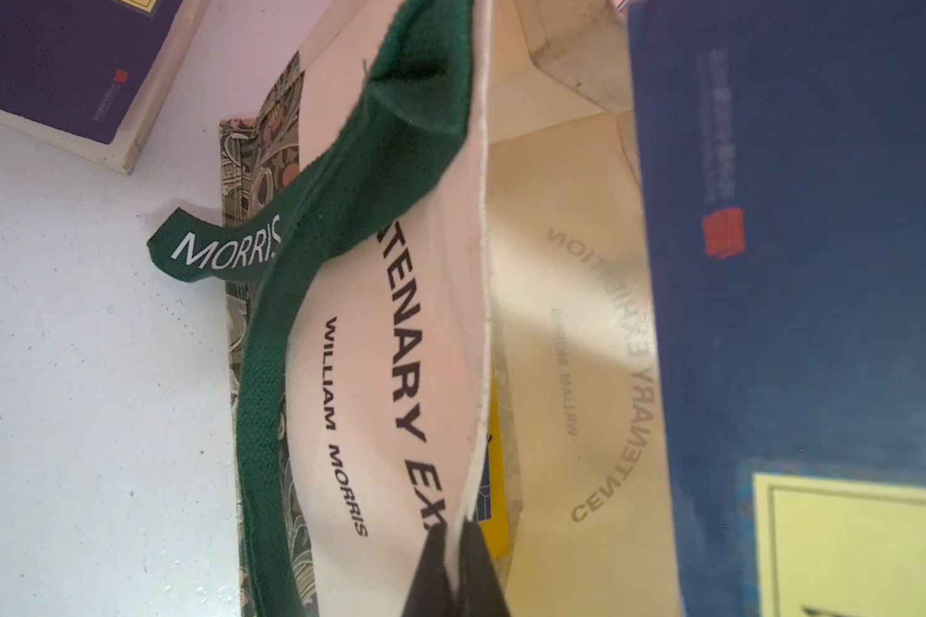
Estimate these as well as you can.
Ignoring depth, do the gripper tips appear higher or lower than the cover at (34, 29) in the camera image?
Lower.
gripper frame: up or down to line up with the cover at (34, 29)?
Up.
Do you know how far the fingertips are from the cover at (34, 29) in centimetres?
Around 29.8 cm.
